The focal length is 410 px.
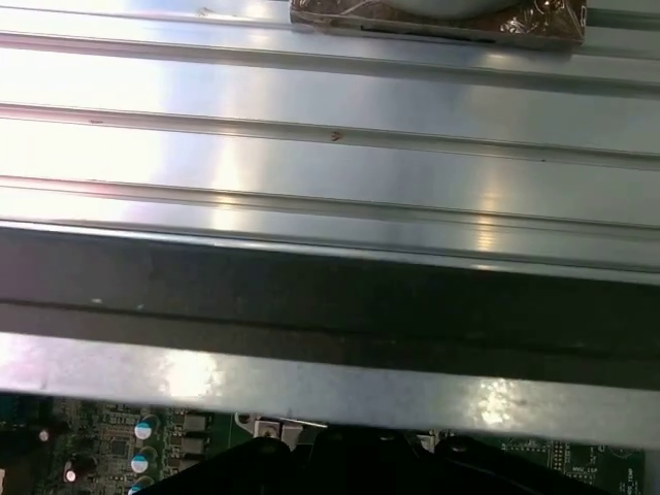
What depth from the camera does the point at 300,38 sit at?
0.227m

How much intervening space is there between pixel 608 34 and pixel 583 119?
50mm

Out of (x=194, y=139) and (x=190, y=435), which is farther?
(x=194, y=139)

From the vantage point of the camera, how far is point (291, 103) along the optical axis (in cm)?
22.5

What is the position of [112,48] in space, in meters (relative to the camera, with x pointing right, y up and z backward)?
(-0.120, 0.114, -0.227)

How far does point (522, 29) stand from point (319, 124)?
4.67 inches

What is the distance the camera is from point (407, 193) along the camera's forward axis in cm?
22.6

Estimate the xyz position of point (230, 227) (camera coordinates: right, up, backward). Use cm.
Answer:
(-5.3, 1.4, -22.4)

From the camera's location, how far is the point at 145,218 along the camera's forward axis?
0.732 feet

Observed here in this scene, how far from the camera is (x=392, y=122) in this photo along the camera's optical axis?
0.736 ft

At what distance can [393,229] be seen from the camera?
0.225m

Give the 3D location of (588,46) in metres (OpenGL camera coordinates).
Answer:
(0.145, 0.114, -0.224)

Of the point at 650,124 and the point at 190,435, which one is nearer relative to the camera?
the point at 190,435

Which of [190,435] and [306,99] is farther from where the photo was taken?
[306,99]

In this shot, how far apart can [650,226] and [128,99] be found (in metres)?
0.297

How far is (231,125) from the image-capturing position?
0.740 ft

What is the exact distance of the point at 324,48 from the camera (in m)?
0.226

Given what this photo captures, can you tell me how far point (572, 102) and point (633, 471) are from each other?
189mm

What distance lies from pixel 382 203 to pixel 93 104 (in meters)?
0.169

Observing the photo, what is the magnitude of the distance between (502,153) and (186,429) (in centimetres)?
21.5

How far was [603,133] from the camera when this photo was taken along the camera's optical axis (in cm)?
22.2
